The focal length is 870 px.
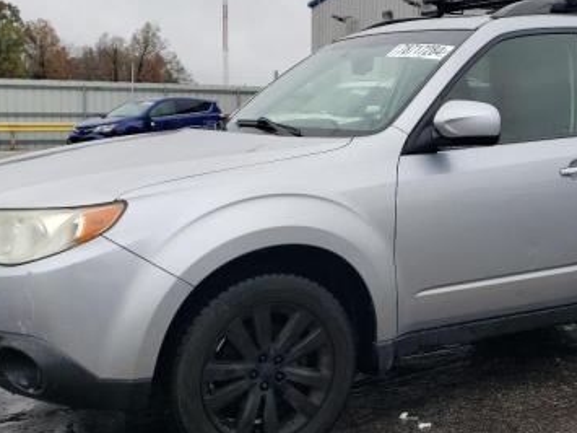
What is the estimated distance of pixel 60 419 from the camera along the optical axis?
4094 millimetres

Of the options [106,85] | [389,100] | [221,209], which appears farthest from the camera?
[106,85]

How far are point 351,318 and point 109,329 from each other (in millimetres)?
1066

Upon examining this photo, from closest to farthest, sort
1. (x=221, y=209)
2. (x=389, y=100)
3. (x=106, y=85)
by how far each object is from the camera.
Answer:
(x=221, y=209) → (x=389, y=100) → (x=106, y=85)

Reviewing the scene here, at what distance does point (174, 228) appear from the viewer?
10.1 ft

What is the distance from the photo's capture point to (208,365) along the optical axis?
3209mm

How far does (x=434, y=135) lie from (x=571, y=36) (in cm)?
113

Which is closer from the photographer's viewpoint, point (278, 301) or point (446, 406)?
point (278, 301)

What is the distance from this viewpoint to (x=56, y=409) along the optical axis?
4.23 metres

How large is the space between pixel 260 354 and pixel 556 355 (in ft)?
7.40

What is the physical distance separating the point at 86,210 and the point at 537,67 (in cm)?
223

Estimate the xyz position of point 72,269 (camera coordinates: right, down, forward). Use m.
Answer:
(-0.72, 0.18, 2.99)

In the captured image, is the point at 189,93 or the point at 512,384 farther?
the point at 189,93

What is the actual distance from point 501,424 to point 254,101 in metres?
2.10

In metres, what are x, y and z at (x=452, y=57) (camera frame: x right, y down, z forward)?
(0.73, -0.71, 3.81)

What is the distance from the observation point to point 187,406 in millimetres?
3181

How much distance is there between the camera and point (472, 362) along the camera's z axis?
4785mm

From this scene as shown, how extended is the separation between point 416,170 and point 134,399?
1.43m

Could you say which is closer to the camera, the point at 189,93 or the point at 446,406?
the point at 446,406

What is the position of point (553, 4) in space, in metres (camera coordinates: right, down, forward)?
(1.33, -1.07, 4.26)

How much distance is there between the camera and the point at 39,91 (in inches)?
1305

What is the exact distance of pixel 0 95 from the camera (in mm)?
32632

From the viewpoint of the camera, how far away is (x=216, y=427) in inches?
129
